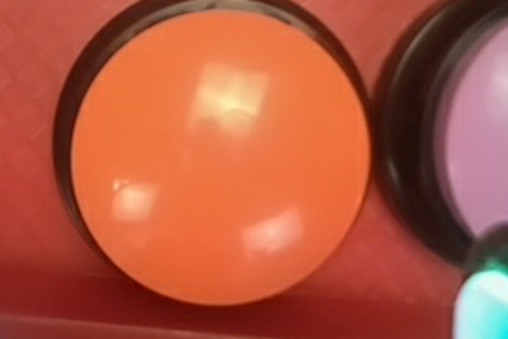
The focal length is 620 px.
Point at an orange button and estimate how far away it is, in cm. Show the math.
Position in the image: (220, 151)
Edge pixels: (207, 2), (227, 304)
Apparent size = sqrt((227 - 207)**2 + (304 - 2)**2) = 303 px
Physical size ~ 7.3 cm
Depth = focal length * physical size / apparent size = 620 * 7.3 / 303 = 14.9 cm
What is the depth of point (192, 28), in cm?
14.4
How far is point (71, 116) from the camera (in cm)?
14.9
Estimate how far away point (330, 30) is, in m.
0.180
